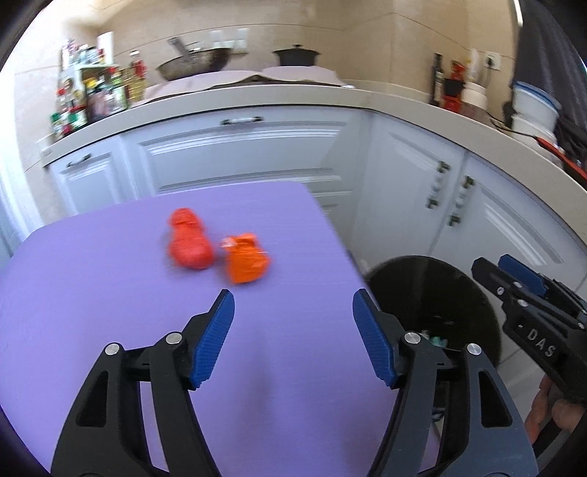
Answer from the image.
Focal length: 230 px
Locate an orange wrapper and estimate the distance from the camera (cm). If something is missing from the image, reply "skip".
(244,259), 20.9 centimetres
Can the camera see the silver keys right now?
Nope
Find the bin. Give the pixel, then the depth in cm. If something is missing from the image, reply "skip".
(432,294), 36.3 centimetres
